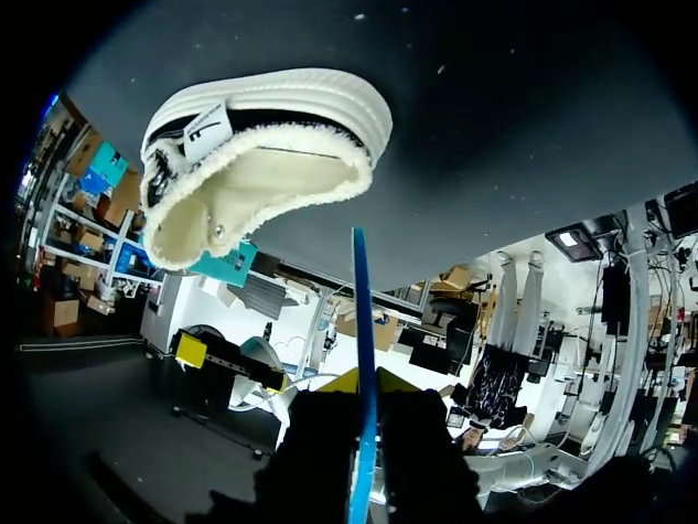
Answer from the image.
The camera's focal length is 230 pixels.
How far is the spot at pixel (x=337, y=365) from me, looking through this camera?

Maybe 3021 millimetres.

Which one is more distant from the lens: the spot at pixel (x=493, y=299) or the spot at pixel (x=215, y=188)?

The spot at pixel (x=493, y=299) is farther.

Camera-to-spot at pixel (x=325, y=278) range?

That's 1449 millimetres.

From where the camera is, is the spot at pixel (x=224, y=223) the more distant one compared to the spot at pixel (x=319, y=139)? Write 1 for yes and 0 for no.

1

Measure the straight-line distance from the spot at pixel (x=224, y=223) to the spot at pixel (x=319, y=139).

I'd say 114 millimetres.

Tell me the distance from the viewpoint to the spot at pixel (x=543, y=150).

Close to 84 millimetres.

